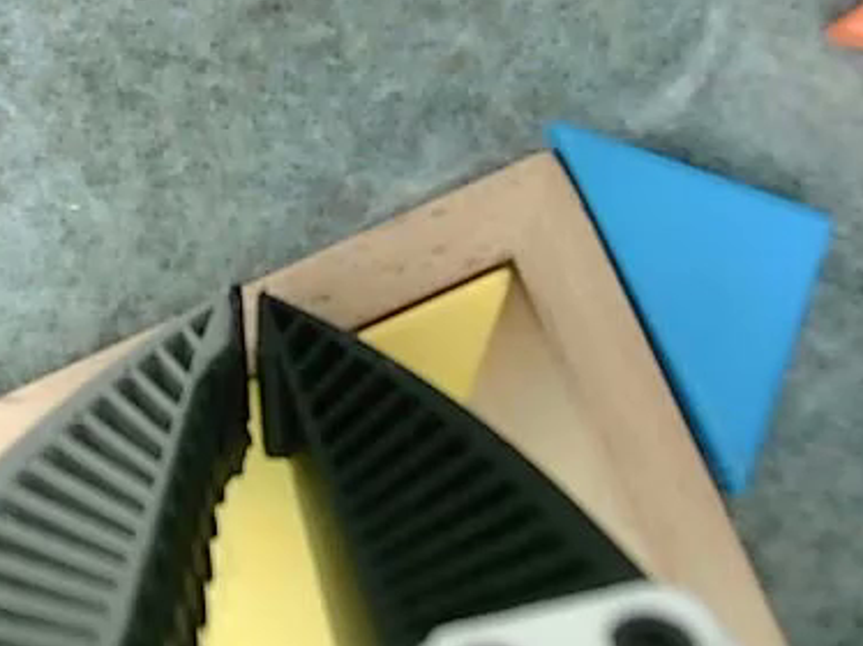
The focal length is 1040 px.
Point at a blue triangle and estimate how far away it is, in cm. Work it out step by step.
Location: (693, 280)
Edge pixels: (638, 313), (827, 220)
Size in the image = √((827 - 638)² + (313 - 220)²) = 211 px
Physical size ≈ 2.2 cm
Depth = focal length × physical size / size in the image = 1040 × 2.2 / 211 = 10.8 cm
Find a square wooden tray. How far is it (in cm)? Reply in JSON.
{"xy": [428, 241], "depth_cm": 11.9}
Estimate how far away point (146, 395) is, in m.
0.105
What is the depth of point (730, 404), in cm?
11.4
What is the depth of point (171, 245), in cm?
12.5
